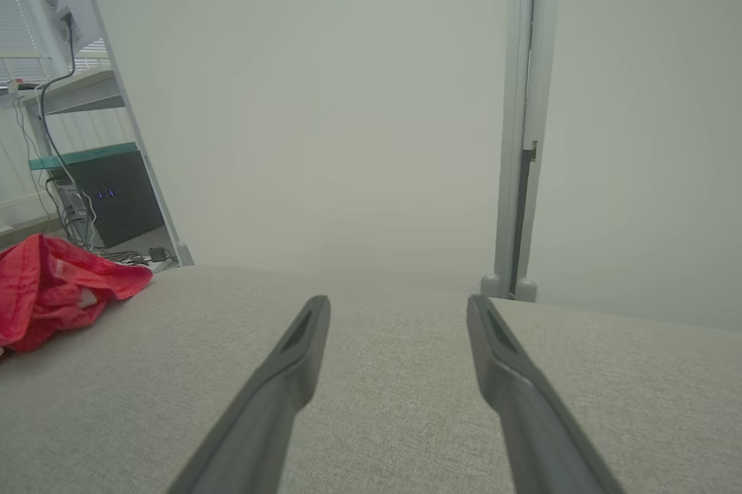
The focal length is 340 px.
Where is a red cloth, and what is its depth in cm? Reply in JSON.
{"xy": [16, 300], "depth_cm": 32.4}
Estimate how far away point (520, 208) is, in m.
0.65
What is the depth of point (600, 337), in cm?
32.3
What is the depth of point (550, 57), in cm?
51.5
